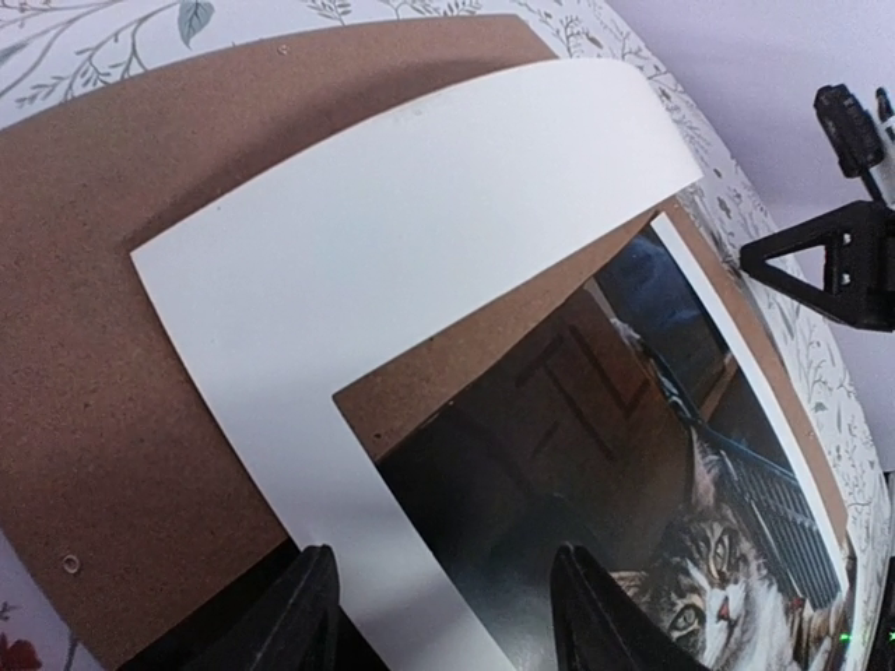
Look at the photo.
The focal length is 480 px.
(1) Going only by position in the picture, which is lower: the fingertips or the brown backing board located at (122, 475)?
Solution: The fingertips
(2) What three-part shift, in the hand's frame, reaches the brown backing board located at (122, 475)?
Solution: Left 0.069 metres, then up 0.023 metres, then back 0.002 metres
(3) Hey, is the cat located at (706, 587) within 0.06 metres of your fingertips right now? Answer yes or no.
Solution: No
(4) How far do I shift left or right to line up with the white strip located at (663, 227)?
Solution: Right 0.109 metres
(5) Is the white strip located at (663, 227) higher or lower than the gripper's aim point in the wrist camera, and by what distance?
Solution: Up 0.039 metres
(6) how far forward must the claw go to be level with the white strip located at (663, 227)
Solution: ~0.157 metres
